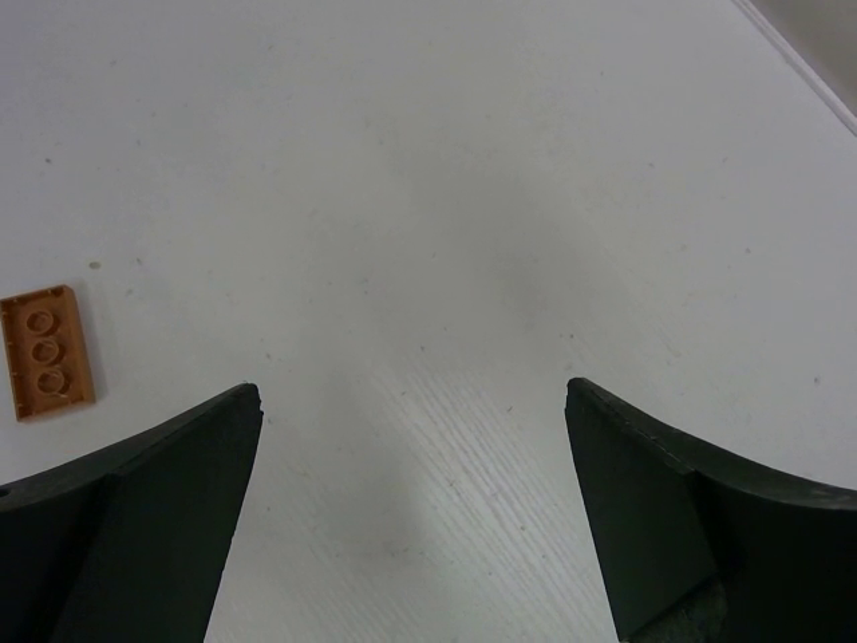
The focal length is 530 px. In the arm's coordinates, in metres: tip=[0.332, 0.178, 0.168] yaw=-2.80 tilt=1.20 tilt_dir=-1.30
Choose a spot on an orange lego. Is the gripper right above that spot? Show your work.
Orange lego: at (46, 348)
Going straight down, the gripper lands at: (378, 445)
Gap right in the picture ≈ -0.170 m
Gap up in the picture ≈ 0.045 m
Picture right, in the arm's axes = (cos(yaw), sin(yaw)) = (cos(-2.80), sin(-2.80)) = (-0.942, -0.335)
Picture up, in the arm's axes = (-sin(yaw), cos(yaw)) = (0.335, -0.942)
Move = gap right × picture right + gap up × picture up = -0.170 × (-0.942, -0.335) + 0.045 × (0.335, -0.942) = (0.175, 0.015) m
Goal = tip + move = (0.332, 0.178) + (0.175, 0.015) = (0.507, 0.193) m
Distance to move = √(0.175² + 0.015²) = 0.176 m
Lined up (within 0.02 m)? 0.176 ≥ 0.02, so no
